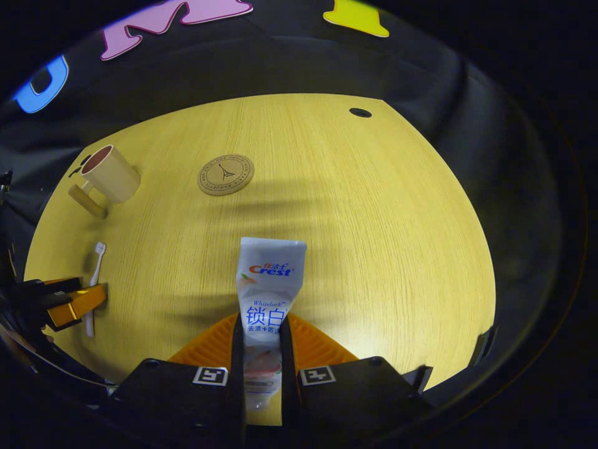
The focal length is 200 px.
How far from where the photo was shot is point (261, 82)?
40.9 cm

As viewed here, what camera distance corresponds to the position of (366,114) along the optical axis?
0.415 meters

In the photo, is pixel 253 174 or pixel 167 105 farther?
pixel 167 105

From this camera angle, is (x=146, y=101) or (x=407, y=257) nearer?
(x=407, y=257)

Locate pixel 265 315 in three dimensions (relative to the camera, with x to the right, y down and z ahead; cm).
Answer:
(-2.0, 6.8, 11.9)

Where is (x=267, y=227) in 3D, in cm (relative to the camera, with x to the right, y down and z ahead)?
(-3.9, 0.4, 24.9)

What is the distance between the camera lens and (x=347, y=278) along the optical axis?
220mm

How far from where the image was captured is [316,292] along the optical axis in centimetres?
21.0

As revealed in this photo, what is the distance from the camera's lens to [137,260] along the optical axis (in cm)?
21.1

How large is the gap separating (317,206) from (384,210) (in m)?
0.099

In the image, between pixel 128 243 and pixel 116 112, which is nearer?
pixel 128 243

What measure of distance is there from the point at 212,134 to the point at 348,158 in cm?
28.5

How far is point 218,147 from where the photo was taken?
338mm

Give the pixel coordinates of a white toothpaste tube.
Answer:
(268, 280)

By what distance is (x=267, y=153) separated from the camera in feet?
1.074

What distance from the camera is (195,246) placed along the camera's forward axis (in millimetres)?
230

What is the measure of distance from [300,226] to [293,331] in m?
0.159

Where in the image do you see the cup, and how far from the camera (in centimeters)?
(109, 175), 20.5 centimeters

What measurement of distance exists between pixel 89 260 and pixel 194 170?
0.274 metres
